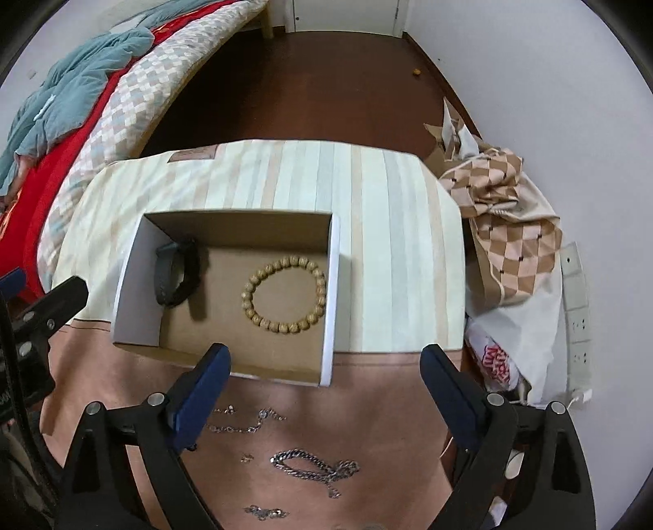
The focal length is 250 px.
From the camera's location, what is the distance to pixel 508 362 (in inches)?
17.41

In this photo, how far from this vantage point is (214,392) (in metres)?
0.09

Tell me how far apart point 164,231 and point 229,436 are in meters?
0.21

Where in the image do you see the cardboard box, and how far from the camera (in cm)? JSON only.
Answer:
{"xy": [135, 277], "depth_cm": 17.8}

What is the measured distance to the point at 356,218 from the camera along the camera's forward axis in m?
0.25

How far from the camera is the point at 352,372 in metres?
0.21

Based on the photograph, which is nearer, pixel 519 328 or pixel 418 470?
pixel 418 470

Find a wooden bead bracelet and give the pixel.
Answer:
(285, 294)

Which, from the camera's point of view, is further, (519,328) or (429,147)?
(429,147)

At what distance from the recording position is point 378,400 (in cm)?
20.5

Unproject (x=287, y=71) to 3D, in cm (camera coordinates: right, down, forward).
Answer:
(-20.2, -113.8, 103.3)

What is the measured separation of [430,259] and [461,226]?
0.191ft

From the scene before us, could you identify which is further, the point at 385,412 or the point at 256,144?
the point at 256,144

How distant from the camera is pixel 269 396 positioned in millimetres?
206

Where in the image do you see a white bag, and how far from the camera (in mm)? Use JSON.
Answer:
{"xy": [495, 363], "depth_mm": 468}

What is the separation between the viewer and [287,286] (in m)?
0.23

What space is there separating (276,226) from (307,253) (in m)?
0.05

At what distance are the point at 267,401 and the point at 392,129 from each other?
1050mm

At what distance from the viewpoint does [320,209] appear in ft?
0.85

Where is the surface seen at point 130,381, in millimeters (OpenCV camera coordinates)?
(-218, 117, 202)

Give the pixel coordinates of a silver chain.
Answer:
(314, 464)

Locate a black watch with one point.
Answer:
(177,277)

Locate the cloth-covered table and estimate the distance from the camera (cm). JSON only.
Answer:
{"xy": [400, 252], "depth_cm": 24.3}
